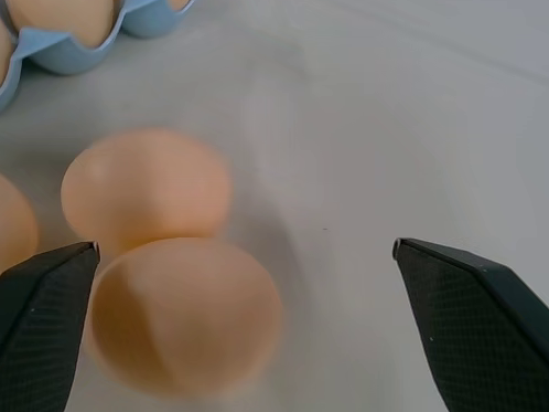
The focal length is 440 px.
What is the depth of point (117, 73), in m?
0.199
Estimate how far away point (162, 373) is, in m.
0.102
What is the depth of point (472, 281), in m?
0.073
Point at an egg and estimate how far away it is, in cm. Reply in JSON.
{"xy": [147, 186], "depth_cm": 12.5}
